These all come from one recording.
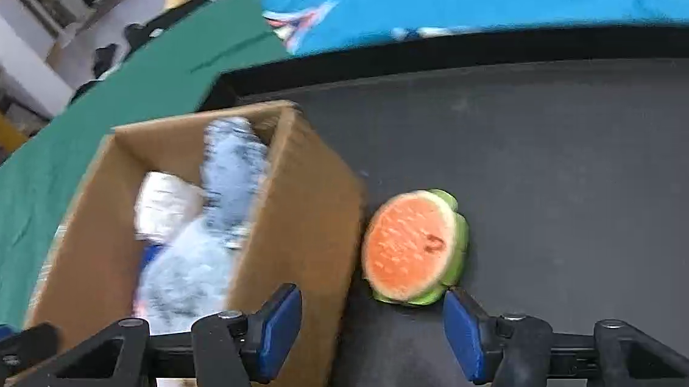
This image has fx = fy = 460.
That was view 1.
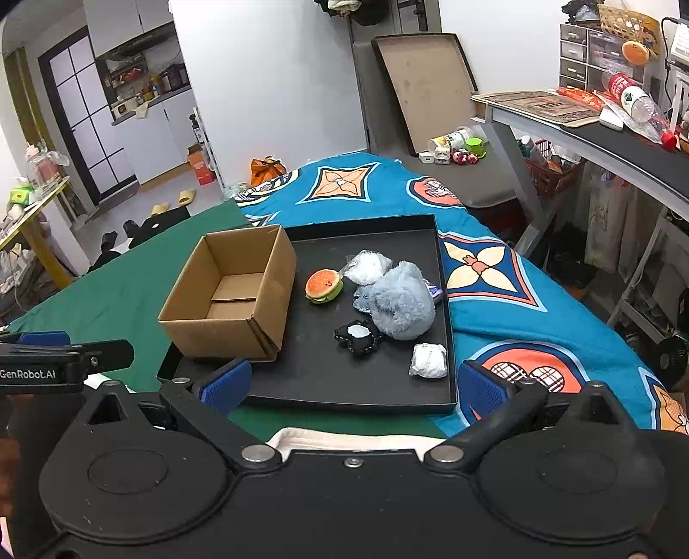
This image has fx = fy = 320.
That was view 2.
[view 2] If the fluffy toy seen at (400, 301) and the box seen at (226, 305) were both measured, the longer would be the box.
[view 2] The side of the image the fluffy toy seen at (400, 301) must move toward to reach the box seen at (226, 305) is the left.
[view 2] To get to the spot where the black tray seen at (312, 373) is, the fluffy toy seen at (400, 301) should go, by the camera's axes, 4 inches left, 4 inches down and 1 inch forward.
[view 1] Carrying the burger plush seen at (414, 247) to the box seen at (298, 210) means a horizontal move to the left in the frame.
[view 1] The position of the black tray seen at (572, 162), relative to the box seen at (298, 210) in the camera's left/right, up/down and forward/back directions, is 6 inches right, 1 inch up and 2 inches forward.
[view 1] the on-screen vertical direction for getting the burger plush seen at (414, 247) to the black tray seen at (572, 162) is up
